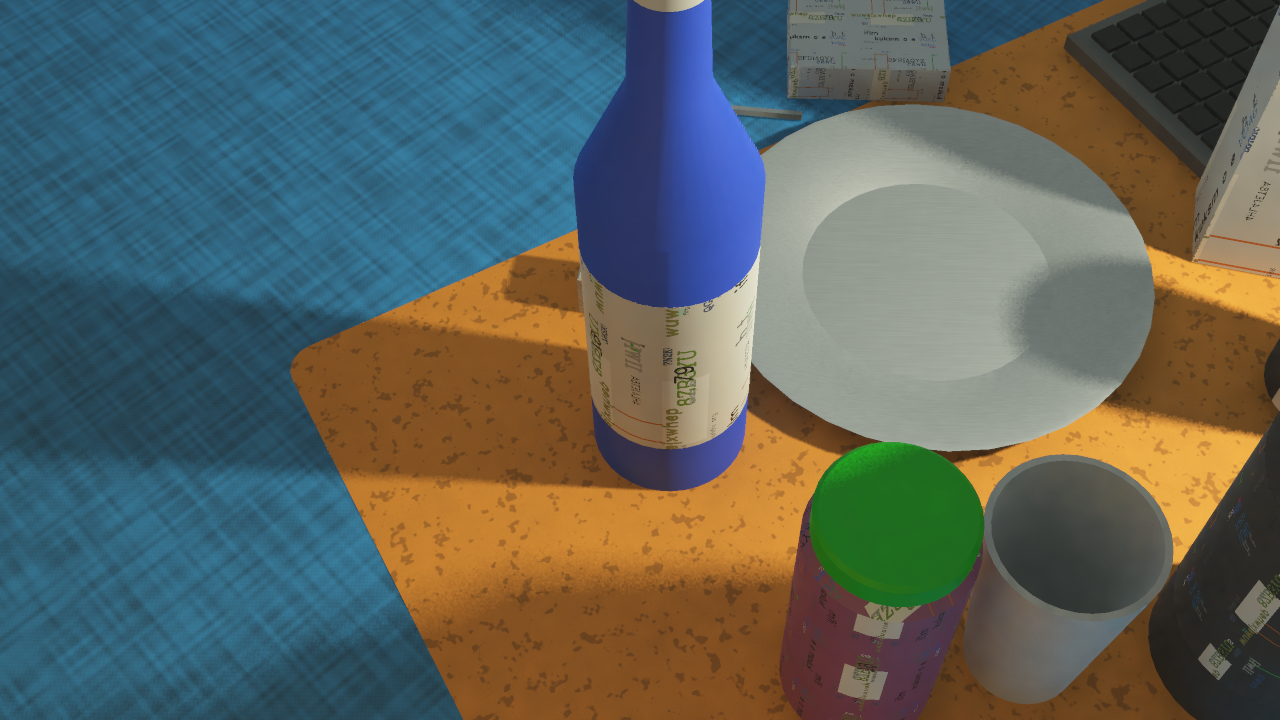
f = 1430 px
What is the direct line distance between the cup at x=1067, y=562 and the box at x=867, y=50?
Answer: About 13.5 inches
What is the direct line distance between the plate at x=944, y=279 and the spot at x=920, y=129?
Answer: About 4.0 inches
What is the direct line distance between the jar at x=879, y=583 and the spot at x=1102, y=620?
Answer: About 3.8 inches
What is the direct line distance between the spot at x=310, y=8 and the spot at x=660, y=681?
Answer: About 19.5 inches
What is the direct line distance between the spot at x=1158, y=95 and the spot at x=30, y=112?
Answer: About 25.9 inches
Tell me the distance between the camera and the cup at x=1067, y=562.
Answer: About 24.5 inches
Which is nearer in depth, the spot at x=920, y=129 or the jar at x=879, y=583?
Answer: The jar at x=879, y=583
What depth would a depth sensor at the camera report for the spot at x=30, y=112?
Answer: About 33.5 inches
